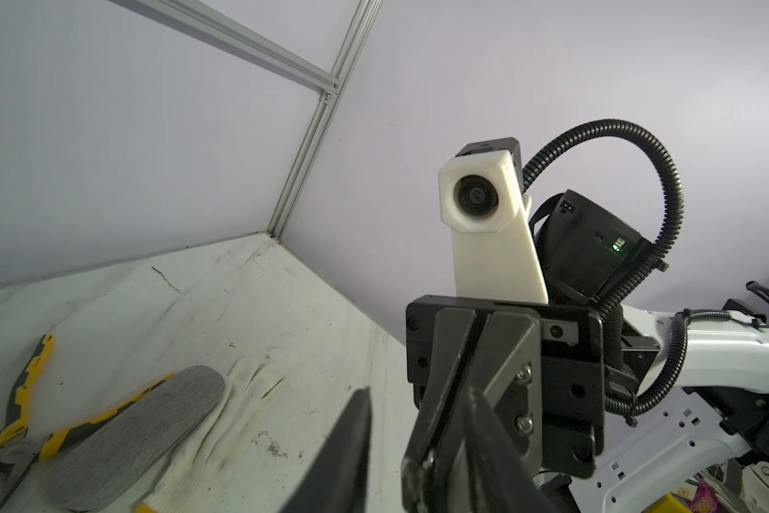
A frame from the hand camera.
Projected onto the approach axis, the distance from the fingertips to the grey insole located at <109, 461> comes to 11.3 centimetres.
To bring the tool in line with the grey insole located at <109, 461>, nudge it left.
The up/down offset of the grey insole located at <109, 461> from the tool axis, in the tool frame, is 22.5 centimetres down.
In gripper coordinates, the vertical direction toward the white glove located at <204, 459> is down.
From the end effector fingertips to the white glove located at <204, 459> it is 39.7 centimetres.
